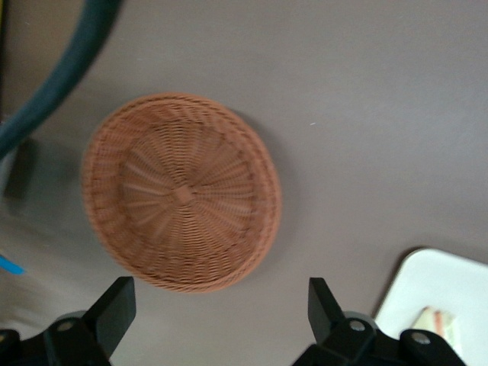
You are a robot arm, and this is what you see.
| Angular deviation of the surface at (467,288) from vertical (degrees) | 89 |
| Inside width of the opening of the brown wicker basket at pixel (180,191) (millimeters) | 274 |
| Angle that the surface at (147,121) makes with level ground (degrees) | 58 |
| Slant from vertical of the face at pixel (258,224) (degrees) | 29 |
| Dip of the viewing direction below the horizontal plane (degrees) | 73 |
